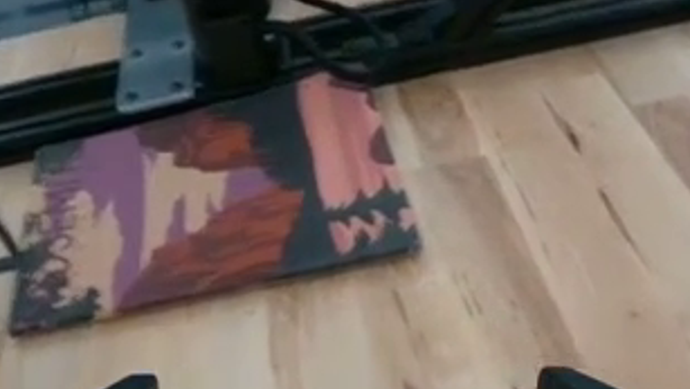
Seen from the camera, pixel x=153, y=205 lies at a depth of 413 mm.
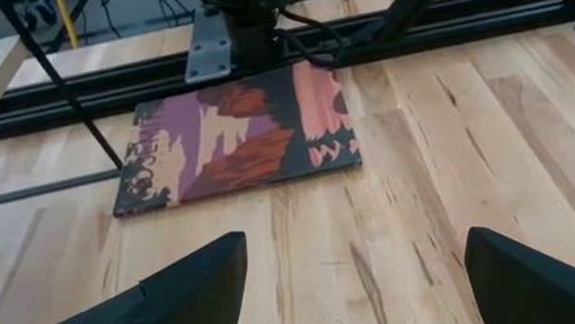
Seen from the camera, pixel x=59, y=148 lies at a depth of 469 mm.
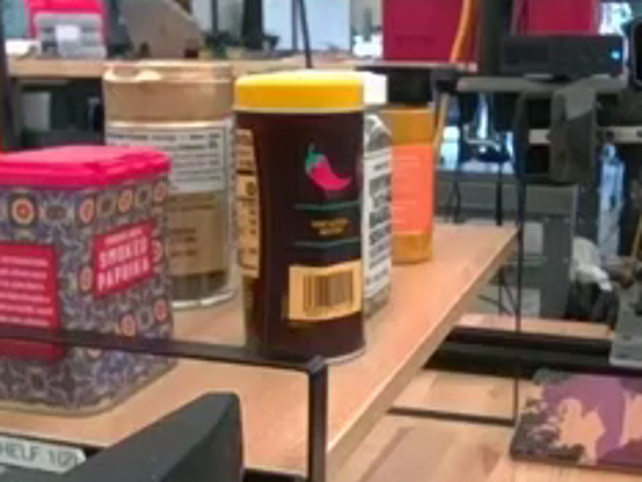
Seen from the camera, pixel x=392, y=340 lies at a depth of 372 mm.
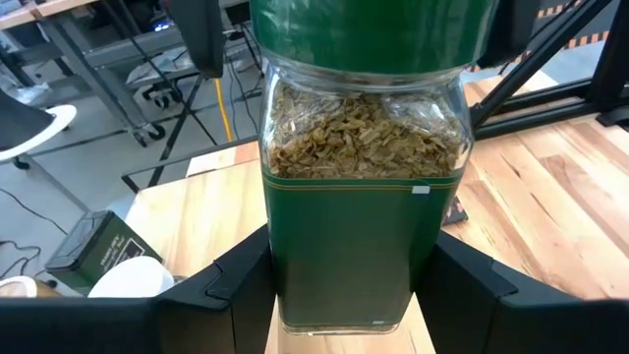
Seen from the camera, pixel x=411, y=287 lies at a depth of 92 mm.
